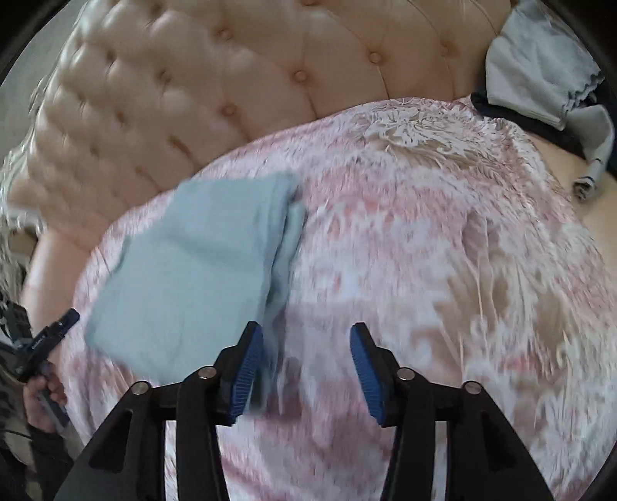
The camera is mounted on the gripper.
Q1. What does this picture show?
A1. A two-fingered black gripper is held over a bed with a pink and white patterned covering, a folded light blue-grey cloth and a tufted headboard, while another gripper is held at the left edge.

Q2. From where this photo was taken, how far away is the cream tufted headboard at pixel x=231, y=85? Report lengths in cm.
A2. 31.5 cm

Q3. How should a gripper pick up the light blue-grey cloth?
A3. Gently pinch a folded edge and lift

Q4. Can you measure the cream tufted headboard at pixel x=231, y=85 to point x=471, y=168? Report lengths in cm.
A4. 39.4 cm

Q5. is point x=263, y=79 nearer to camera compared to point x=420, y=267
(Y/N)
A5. N

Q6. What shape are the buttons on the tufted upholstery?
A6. Round

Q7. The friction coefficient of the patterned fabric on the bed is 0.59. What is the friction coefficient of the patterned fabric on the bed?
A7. It is 0.59

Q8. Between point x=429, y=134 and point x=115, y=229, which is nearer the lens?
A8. Point x=429, y=134

